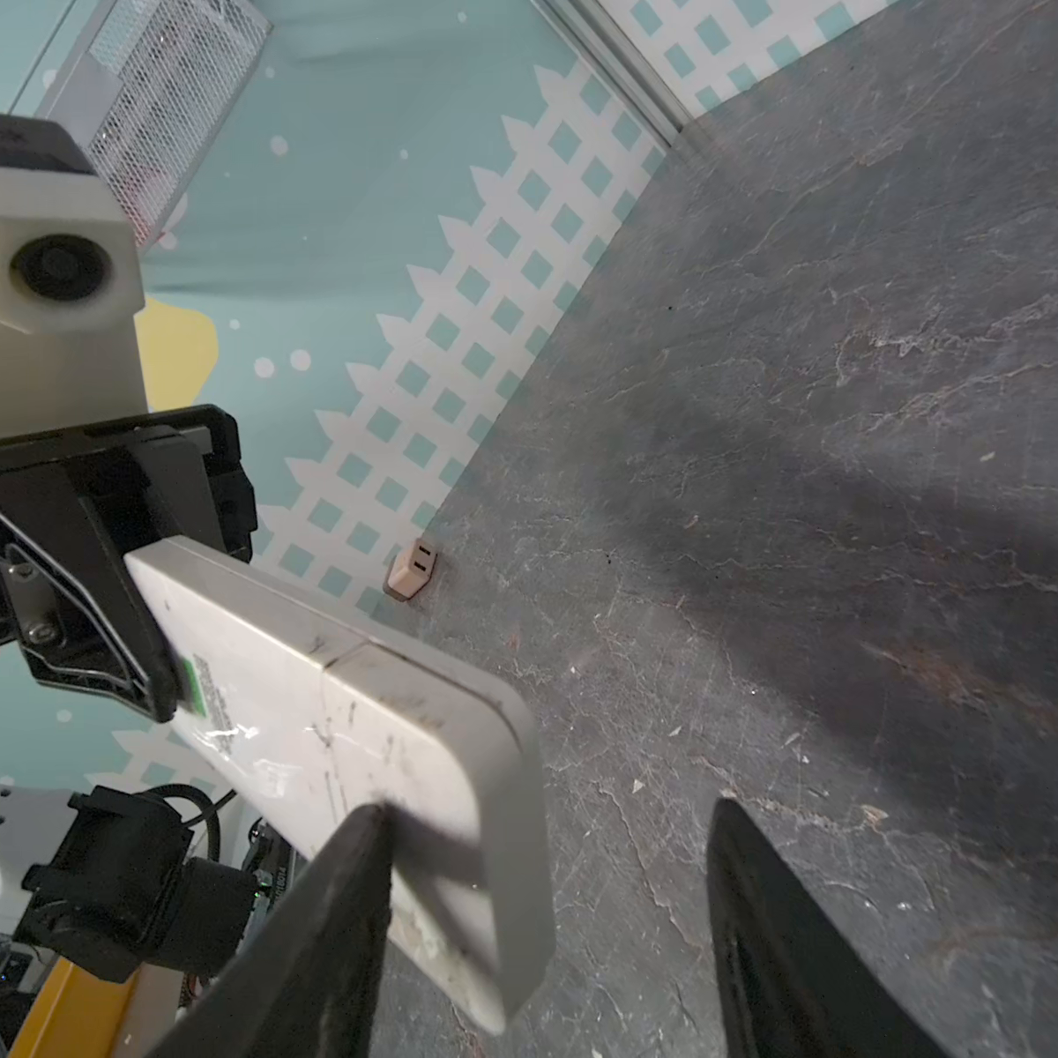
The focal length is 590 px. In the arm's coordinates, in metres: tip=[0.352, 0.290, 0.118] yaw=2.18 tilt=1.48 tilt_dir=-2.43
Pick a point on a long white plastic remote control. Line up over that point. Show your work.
Long white plastic remote control: pixel (348, 724)
Spot straight below the gripper: (543, 844)
Gap right in the image ≈ -0.012 m
Gap up in the image ≈ 0.013 m
Image right, in the arm's axes = (cos(yaw), sin(yaw)) = (cos(2.18), sin(2.18)) = (-0.572, 0.820)
Image up, in the arm's axes = (-sin(yaw), cos(yaw)) = (-0.820, -0.572)
Move = gap right · image right + gap up · image up = -0.012 · (-0.572, 0.820) + 0.013 · (-0.820, -0.572) = (-0.004, -0.017) m
Target = tip + move = (0.352, 0.290) + (-0.004, -0.017) = (0.348, 0.273) m
Distance to move = √((-0.004)² + (-0.017)²) = 0.017 m
Lined up before the move (within 0.02 m)? 0.017 < 0.02, so yes
